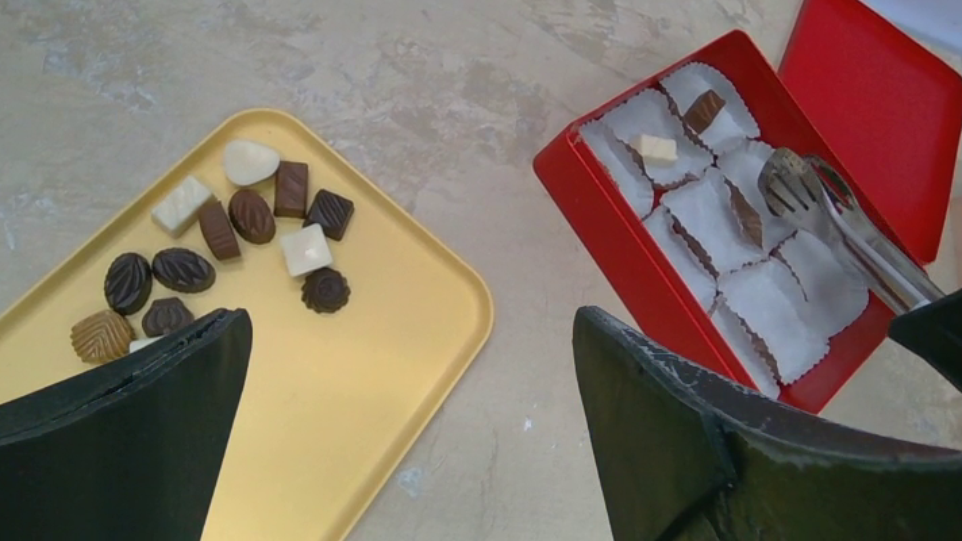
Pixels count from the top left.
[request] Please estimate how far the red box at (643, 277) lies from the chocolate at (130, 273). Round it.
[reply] 32 cm
